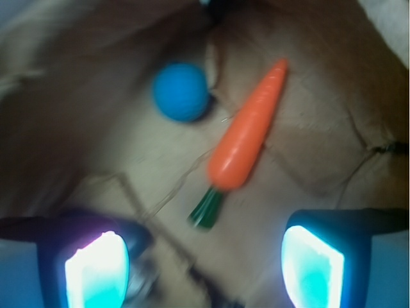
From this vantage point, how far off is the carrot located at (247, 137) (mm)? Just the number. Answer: 139
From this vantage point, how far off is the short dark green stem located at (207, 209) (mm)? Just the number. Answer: 150
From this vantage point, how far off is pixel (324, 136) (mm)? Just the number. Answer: 146
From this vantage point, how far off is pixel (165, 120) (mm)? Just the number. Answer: 164
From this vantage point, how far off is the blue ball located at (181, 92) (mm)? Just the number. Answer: 128
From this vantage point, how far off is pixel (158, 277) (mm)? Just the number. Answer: 164
